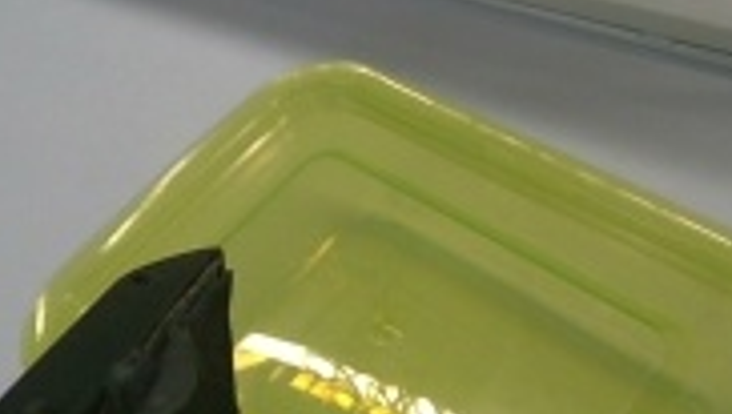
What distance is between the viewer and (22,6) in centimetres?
38.5

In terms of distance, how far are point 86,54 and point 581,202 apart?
0.236 m

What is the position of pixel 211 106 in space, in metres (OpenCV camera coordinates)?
(-0.053, -0.035, 0.317)

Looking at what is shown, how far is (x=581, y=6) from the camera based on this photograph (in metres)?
0.284

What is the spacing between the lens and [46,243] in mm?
296

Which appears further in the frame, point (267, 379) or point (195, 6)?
point (195, 6)

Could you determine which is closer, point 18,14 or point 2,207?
point 2,207

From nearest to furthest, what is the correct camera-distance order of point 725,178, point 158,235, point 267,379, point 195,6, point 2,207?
point 267,379, point 158,235, point 725,178, point 2,207, point 195,6

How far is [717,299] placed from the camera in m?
0.165

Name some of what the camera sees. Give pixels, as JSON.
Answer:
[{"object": "box", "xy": [448, 379]}]

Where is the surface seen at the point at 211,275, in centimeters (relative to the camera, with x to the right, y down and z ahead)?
(-1.7, 0.8, 9.9)

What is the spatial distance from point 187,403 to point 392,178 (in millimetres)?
129

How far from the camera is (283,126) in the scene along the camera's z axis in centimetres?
22.5

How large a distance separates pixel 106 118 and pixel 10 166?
3.7 cm

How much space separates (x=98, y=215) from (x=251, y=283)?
115mm

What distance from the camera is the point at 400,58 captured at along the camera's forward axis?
307 millimetres

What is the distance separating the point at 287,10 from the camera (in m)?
0.340

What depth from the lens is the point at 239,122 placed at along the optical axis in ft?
0.743
